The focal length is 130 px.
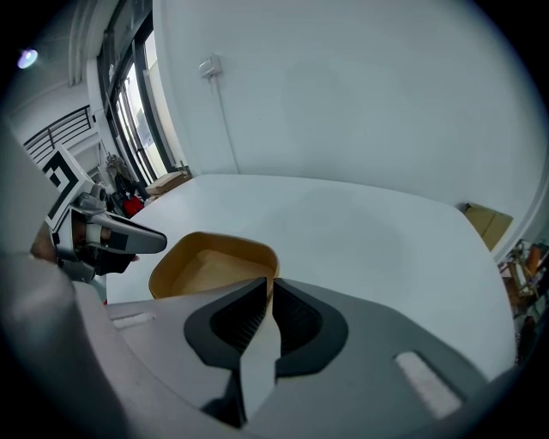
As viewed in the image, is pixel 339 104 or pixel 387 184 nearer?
pixel 339 104

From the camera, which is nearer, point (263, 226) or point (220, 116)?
point (263, 226)

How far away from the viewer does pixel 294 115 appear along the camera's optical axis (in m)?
0.368

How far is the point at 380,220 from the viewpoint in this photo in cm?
21.2

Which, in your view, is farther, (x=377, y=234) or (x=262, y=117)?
(x=262, y=117)

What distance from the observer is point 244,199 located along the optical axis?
0.362 meters

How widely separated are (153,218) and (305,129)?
639 mm

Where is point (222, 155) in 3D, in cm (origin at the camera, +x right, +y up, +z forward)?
(-25.0, 29.2, 57.7)

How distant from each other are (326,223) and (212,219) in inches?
10.50

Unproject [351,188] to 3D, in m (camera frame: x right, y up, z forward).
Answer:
(0.210, 0.074, 0.319)

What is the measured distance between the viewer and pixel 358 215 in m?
0.235

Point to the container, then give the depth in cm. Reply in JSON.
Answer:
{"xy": [207, 268], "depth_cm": 16.9}

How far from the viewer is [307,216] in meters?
0.261

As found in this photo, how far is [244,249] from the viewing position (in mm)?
172

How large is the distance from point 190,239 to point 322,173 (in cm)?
45.8

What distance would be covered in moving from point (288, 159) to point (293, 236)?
356 millimetres

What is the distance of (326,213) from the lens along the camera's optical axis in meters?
0.259

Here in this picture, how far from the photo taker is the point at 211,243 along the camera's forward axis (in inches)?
7.37
